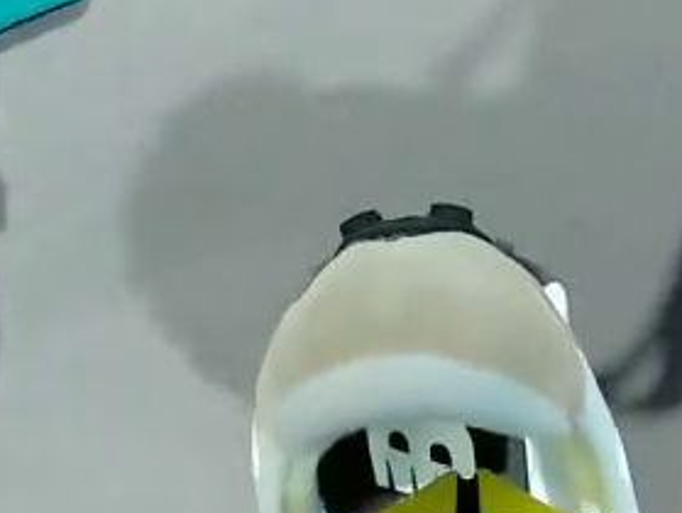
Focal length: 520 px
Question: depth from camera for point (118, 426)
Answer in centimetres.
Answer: 19.5 centimetres

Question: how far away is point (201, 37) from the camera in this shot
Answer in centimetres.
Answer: 19.8 centimetres

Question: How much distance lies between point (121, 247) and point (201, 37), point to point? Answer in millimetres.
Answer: 90 millimetres

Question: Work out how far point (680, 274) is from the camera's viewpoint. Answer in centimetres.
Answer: 16.0 centimetres

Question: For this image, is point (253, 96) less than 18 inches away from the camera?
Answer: yes

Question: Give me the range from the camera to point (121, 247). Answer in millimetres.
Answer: 198 millimetres

